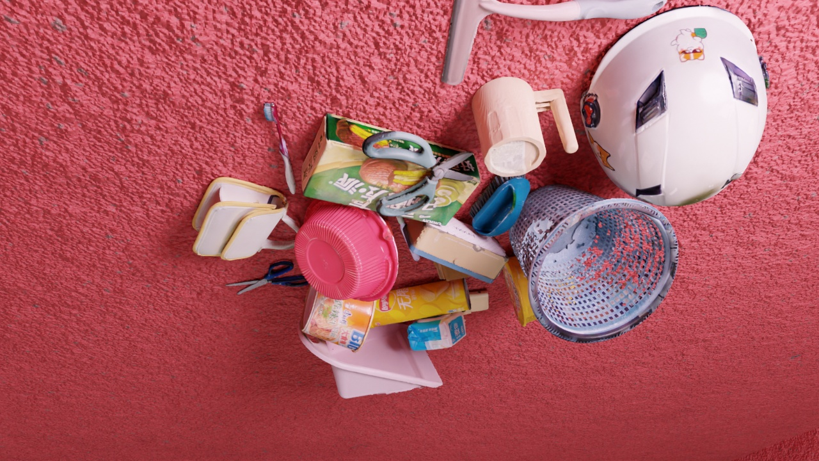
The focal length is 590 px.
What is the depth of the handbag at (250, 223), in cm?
95.8
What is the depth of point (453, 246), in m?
0.95
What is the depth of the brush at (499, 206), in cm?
94.4
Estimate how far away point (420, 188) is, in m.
0.79
